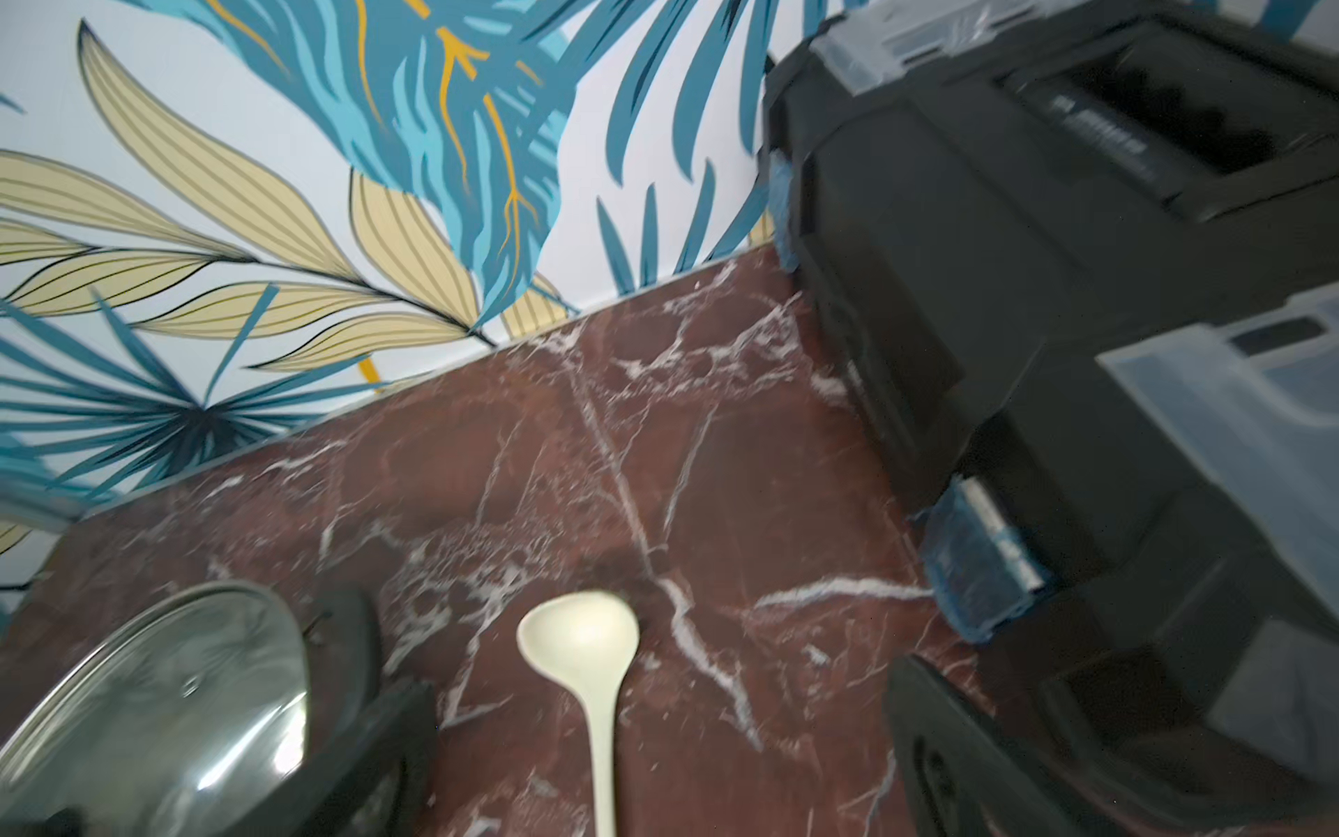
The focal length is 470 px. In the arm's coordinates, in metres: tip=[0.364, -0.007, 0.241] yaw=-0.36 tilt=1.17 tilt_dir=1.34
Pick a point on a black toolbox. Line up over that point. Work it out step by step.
Black toolbox: at (1015, 252)
Spot straight below the gripper: (776, 771)
Offset right in the picture ≈ 0.129 m
Offset up in the picture ≈ 0.135 m
Picture right, in the arm's axes = (cos(yaw), sin(yaw)) = (cos(-0.36), sin(-0.36)) = (0.936, -0.352)
Picture up, in the arm's axes = (-sin(yaw), cos(yaw)) = (0.352, 0.936)
Move = offset right · picture right + offset up · picture up = 0.129 · (0.936, -0.352) + 0.135 · (0.352, 0.936) = (0.168, 0.081) m
Target = tip + move = (0.364, -0.007) + (0.168, 0.081) = (0.532, 0.074) m
Distance to move = √(0.168² + 0.081²) = 0.187 m
Lined up already (within 0.02 m)? 0.187 ≥ 0.02, so no
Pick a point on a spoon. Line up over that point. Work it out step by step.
Spoon: at (580, 639)
Spot straight below the gripper: (776, 771)
Offset right in the picture ≈ -0.112 m
Offset up in the picture ≈ 0.065 m
Picture right, in the arm's axes = (cos(yaw), sin(yaw)) = (cos(-0.36), sin(-0.36)) = (0.936, -0.352)
Picture up, in the arm's axes = (-sin(yaw), cos(yaw)) = (0.352, 0.936)
Move = offset right · picture right + offset up · picture up = -0.112 · (0.936, -0.352) + 0.065 · (0.352, 0.936) = (-0.082, 0.100) m
Target = tip + move = (0.364, -0.007) + (-0.082, 0.100) = (0.282, 0.093) m
Distance to move = √((-0.082)² + 0.100²) = 0.129 m
Lined up already (within 0.02 m)? 0.129 ≥ 0.02, so no
